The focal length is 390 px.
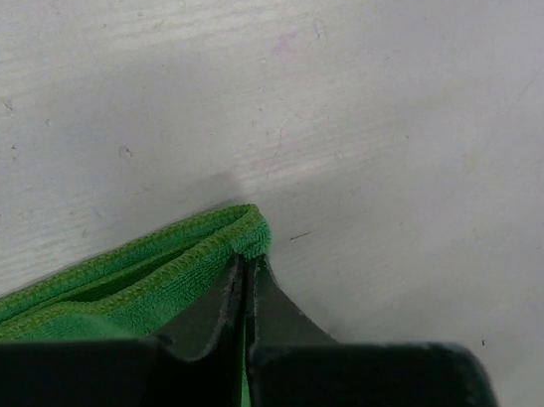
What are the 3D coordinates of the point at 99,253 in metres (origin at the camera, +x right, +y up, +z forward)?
(-0.071, -0.021, 0.159)

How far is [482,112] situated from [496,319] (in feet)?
0.41

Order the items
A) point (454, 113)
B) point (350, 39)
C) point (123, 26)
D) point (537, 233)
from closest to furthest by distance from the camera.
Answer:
point (123, 26)
point (350, 39)
point (454, 113)
point (537, 233)

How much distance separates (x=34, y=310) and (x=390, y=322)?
0.17 meters

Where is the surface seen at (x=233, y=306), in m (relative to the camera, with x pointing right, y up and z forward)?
(-0.009, -0.025, 0.093)

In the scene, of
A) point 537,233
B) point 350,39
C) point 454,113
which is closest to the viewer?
point 350,39

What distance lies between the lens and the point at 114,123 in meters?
0.14

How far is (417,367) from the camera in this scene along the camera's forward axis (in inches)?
1.28

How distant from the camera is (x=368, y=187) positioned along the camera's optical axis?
0.18 meters

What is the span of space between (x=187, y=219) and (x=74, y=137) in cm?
5.4

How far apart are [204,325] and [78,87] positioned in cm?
10.4

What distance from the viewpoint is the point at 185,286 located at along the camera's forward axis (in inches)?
6.23

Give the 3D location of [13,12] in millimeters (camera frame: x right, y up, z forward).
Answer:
(-86, 64, 126)

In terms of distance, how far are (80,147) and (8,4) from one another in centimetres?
5.1

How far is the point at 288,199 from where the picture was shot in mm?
172

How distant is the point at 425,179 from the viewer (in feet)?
0.61

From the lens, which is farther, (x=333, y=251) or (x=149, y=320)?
(x=333, y=251)

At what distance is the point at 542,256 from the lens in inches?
8.71

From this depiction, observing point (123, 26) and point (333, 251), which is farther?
point (333, 251)

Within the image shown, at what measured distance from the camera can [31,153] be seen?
0.14 m

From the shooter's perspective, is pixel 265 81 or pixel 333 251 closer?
pixel 265 81

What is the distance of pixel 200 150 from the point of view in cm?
15.6

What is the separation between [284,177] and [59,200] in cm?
9.0
